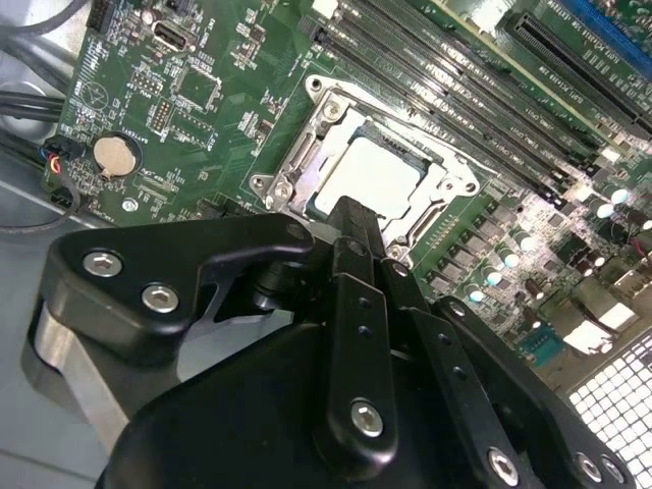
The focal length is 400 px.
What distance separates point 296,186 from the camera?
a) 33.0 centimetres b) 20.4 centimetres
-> b) 20.4 centimetres
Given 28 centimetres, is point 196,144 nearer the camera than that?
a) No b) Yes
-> b) Yes
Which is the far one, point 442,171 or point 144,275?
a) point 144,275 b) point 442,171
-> b) point 442,171
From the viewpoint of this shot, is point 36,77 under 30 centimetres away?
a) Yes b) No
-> a) Yes
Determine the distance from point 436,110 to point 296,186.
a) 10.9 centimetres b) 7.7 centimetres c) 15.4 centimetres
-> b) 7.7 centimetres
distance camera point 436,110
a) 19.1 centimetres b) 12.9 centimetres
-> a) 19.1 centimetres
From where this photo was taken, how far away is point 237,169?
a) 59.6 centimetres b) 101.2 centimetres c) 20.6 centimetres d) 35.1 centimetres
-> c) 20.6 centimetres
